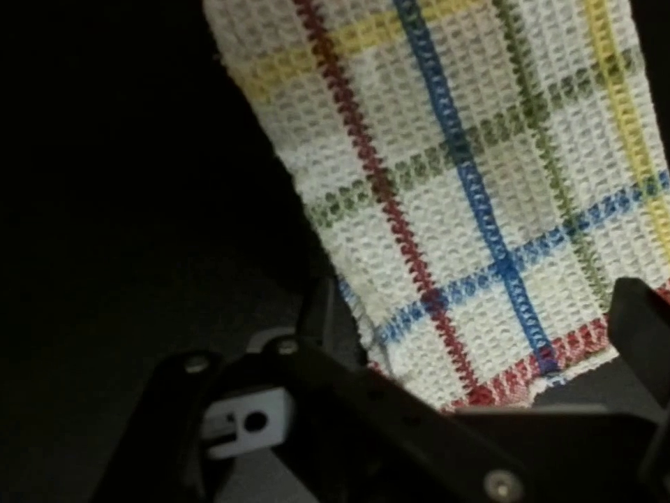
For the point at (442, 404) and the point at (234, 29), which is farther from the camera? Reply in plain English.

Of the point at (442, 404) and the point at (234, 29), the one farther from the camera is the point at (442, 404).

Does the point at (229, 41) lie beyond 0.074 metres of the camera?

Yes.

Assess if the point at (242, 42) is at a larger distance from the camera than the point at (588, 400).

No.

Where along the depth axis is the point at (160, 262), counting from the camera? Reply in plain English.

The camera is separated from the point at (160, 262) by 0.161 metres.

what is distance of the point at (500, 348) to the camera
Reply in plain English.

The camera sees the point at (500, 348) at a depth of 0.179 metres.

